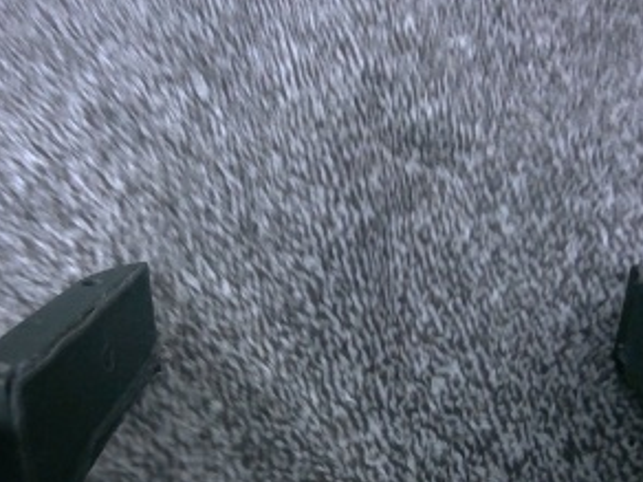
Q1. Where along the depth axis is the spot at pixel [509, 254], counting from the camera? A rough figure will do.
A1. 9 centimetres.

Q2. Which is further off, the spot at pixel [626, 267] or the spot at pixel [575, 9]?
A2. The spot at pixel [575, 9].

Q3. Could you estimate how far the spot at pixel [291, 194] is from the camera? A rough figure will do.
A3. 10 centimetres.

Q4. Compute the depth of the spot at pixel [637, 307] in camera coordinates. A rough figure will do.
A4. 8 centimetres.

